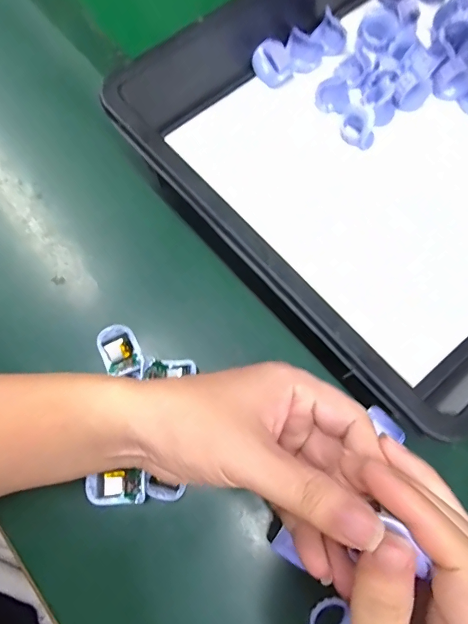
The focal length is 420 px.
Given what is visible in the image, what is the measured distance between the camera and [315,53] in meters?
0.42

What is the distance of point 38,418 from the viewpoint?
0.789 feet

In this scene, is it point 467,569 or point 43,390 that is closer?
point 467,569

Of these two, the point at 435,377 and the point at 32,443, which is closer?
the point at 32,443

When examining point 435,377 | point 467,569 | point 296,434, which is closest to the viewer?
point 467,569

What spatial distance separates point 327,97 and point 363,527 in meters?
0.38

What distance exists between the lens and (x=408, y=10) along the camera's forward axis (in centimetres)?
43.0

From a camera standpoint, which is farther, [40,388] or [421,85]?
[421,85]

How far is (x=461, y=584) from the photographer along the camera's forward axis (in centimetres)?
16.6

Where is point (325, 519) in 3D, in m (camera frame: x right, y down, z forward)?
(0.040, 0.091, 0.185)

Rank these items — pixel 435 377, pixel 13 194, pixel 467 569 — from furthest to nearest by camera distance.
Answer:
pixel 13 194
pixel 435 377
pixel 467 569

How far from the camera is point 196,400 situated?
8.66 inches

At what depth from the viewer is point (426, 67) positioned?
408mm

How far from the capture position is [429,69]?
0.41 meters

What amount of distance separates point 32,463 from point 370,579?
0.20 meters

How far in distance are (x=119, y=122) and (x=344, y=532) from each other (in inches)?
12.05

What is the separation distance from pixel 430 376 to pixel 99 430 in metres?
0.25

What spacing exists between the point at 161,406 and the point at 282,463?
0.230ft

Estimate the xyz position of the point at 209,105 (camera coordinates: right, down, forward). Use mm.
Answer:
(-25, -203, 416)

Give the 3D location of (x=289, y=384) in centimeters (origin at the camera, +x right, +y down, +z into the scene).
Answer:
(3.0, 4.0, 23.0)

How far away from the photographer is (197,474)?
0.21 meters

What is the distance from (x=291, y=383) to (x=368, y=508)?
71mm

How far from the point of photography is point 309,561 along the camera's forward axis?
0.672 feet
